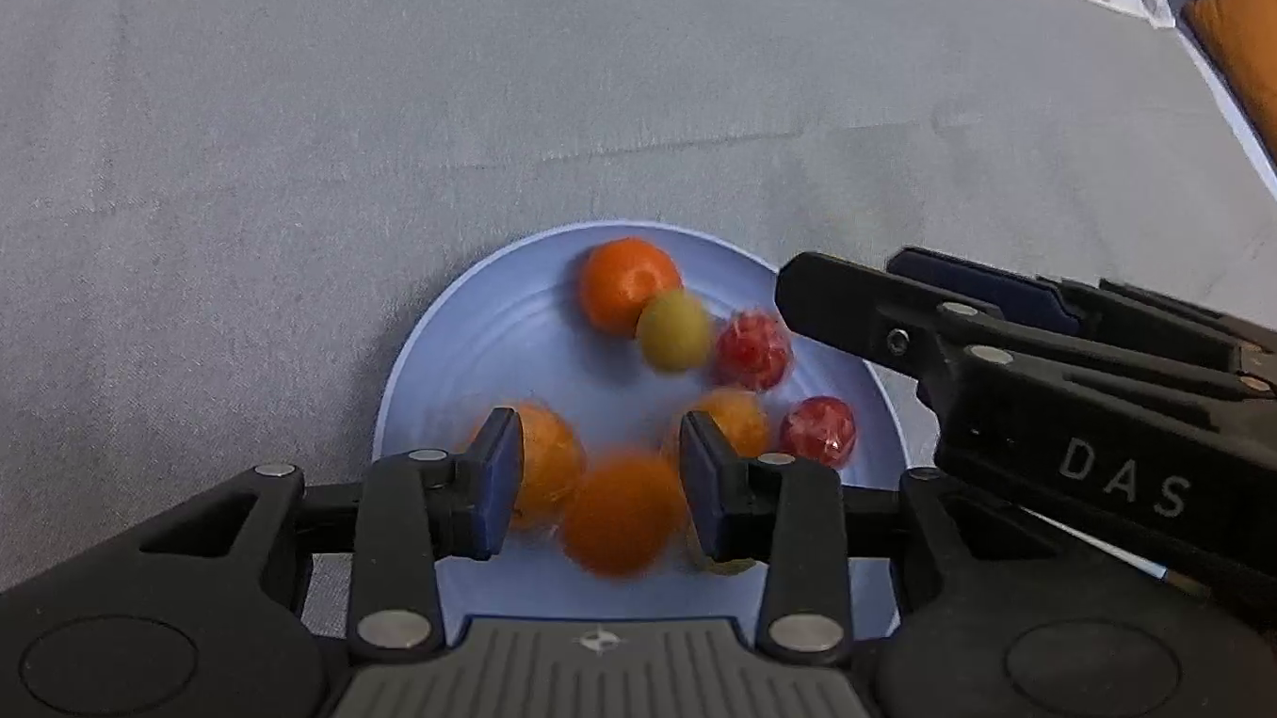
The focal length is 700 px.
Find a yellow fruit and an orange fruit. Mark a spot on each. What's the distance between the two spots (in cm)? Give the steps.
Yellow fruit: at (674, 331), depth ≈ 24.7 cm
Orange fruit: at (627, 271), depth ≈ 25.5 cm
Offset across the image ≈ 2.7 cm
Depth offset = 25.5 - 24.7 = 0.8 cm
Distance = √(offset across the image² + depth offset²) = √(2.7² + 0.8²) = 2.8 cm
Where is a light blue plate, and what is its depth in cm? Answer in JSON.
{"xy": [508, 335], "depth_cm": 25.1}
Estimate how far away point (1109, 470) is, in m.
0.075
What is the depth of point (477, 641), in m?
0.059
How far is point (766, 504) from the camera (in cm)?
9.4
